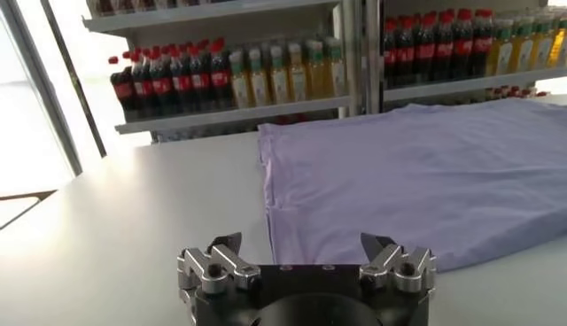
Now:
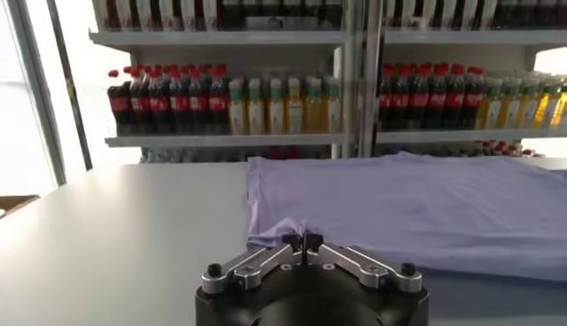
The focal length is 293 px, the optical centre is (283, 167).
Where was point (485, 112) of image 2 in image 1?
[496, 56]
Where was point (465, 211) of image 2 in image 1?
[476, 153]
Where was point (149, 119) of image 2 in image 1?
[154, 102]
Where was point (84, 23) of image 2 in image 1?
[77, 12]
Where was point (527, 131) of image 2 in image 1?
[541, 72]
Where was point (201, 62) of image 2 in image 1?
[198, 38]
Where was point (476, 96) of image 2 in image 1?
[485, 40]
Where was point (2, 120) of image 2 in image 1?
[14, 121]
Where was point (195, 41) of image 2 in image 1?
[189, 16]
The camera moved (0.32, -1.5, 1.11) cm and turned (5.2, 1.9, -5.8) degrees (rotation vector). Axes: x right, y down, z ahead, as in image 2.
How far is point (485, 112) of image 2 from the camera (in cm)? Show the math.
In image 1: (496, 56)
Lens distortion: small
With the camera's turn undone = (496, 56) rotated by (-5.2, -1.9, 5.8) degrees = (485, 108)
Parallax in y = 108 − 112 = -4 px, too small to triangulate
Depth by eye ≈ 111.9 cm
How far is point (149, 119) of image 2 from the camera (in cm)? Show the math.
In image 1: (154, 102)
Lens distortion: small
With the camera's turn undone = (154, 102) rotated by (-5.2, -1.9, 5.8) degrees = (151, 116)
Parallax in y = 116 − 119 = -3 px, too small to triangulate
Depth by eye ≈ 107.6 cm
